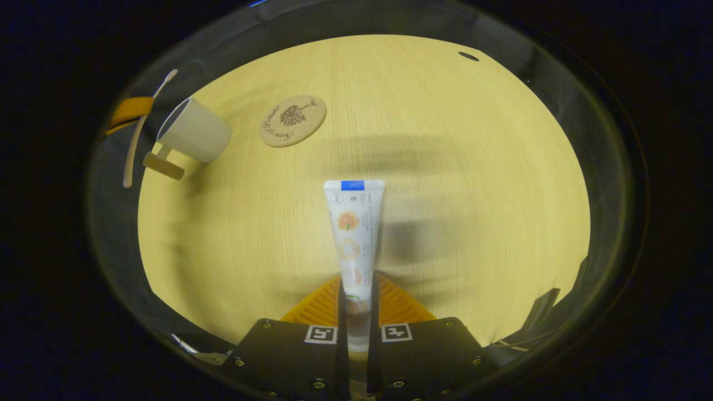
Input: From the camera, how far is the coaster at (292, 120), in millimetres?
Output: 184
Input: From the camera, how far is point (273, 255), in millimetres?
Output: 160
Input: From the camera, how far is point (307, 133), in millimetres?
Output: 178
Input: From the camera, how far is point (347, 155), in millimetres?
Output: 170
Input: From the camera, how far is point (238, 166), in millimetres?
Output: 186
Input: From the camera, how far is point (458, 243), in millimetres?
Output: 141
